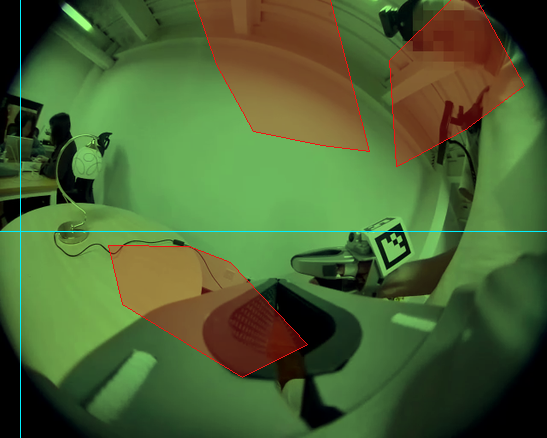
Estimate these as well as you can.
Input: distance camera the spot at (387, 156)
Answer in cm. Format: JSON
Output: {"answer_cm": 107.8}
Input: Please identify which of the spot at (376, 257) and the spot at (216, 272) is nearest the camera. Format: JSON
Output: {"answer": "spot at (376, 257)"}
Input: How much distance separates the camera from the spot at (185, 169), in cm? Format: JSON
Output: {"answer_cm": 92.1}
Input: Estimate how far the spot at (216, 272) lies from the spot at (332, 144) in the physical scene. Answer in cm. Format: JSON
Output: {"answer_cm": 157.0}
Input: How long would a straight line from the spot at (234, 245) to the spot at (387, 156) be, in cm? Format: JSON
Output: {"answer_cm": 182.6}
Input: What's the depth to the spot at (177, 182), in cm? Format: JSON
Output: {"answer_cm": 92.8}
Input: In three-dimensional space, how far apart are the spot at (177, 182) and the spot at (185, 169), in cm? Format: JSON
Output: {"answer_cm": 12.9}
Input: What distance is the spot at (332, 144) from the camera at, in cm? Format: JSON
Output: {"answer_cm": 100.7}
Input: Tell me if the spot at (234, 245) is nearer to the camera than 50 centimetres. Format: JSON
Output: {"answer": false}
